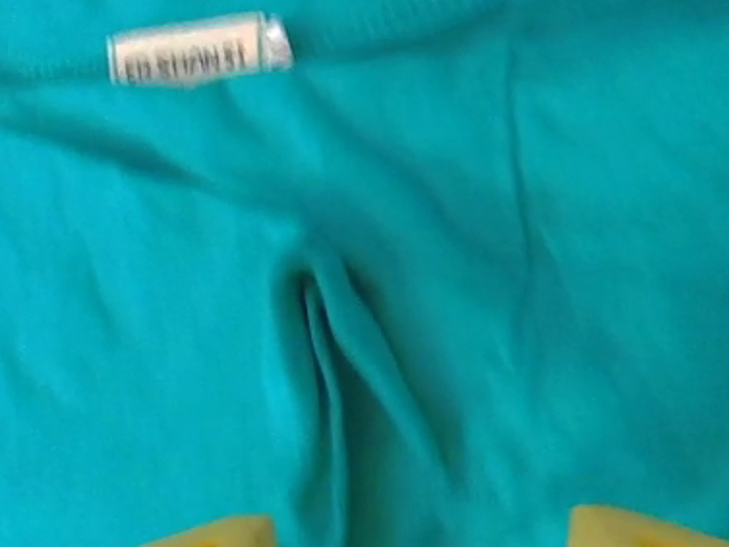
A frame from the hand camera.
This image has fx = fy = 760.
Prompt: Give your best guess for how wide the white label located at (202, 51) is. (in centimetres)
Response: Around 1.1 cm, I'd say.

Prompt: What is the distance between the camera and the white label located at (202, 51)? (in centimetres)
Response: 14.9 cm.

